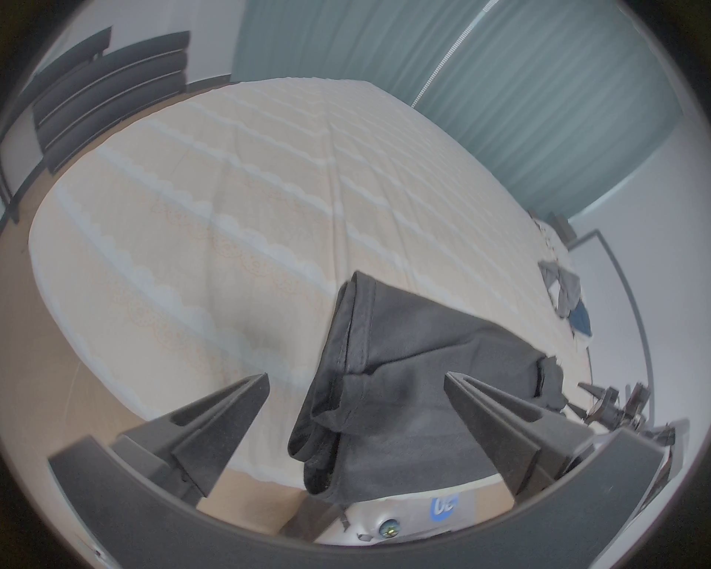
I wonder if the surface at (450, 239) is further away from the camera than the surface at (333, 190).
Options: No | Yes
Yes
What's the as-the-crow-flies distance from the surface at (193, 307) to the surface at (287, 234)?
Options: 14.8 centimeters | 6.3 centimeters | 9.6 centimeters
9.6 centimeters
The surface at (333, 190) to the surface at (328, 379), how far?
Options: 19.7 centimeters | 9.3 centimeters
19.7 centimeters
In this image, which is closer: the surface at (337, 244) or the surface at (193, 307)?
Options: the surface at (193, 307) | the surface at (337, 244)
the surface at (193, 307)
the surface at (287, 234) further than 20 centimeters from cam
Options: No | Yes
No
